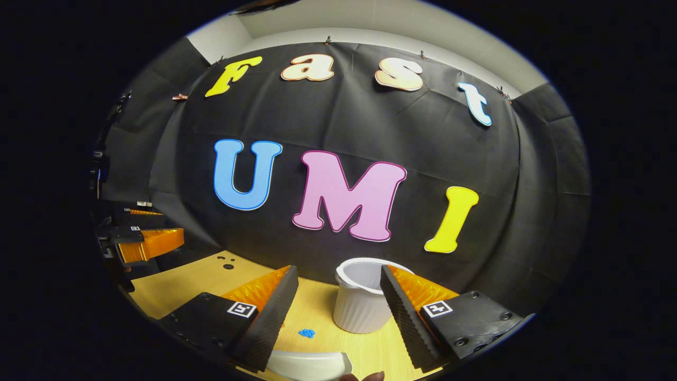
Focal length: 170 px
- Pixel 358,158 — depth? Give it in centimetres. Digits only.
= 54.5
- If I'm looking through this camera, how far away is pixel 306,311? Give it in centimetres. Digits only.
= 42.4
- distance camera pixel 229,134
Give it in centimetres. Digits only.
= 54.7
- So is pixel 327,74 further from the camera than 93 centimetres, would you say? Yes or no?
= no
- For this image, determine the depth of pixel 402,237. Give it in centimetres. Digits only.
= 56.6
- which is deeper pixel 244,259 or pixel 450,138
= pixel 244,259
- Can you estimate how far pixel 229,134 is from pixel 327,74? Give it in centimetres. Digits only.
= 48.0
